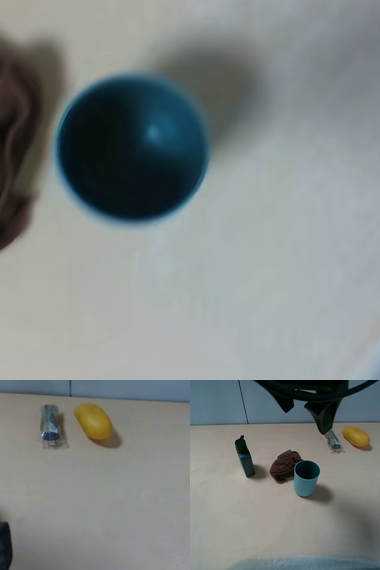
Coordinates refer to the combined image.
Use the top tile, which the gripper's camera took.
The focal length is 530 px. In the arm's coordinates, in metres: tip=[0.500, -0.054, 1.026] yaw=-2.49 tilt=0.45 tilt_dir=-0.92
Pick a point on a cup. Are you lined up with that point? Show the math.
Cup: pixel (131, 147)
Where the gripper would land: (157, 235)
Offset right in the image ≈ -0.017 m
Offset up in the image ≈ 0.055 m
Image right, in the arm's axes = (cos(yaw), sin(yaw)) = (cos(-2.49), sin(-2.49)) = (-0.795, -0.606)
Image up, in the arm's axes = (-sin(yaw), cos(yaw)) = (0.606, -0.795)
Move = offset right × image right + offset up × image up = -0.017 × (-0.795, -0.606) + 0.055 × (0.606, -0.795) = (0.047, -0.033) m
New position = tip + move = (0.500, -0.054) + (0.047, -0.033) = (0.547, -0.087) m
Length of the move = √(0.047² + (-0.033)²) = 0.057 m
Lined up (within 0.02 m)? 0.057 ≥ 0.02, so no
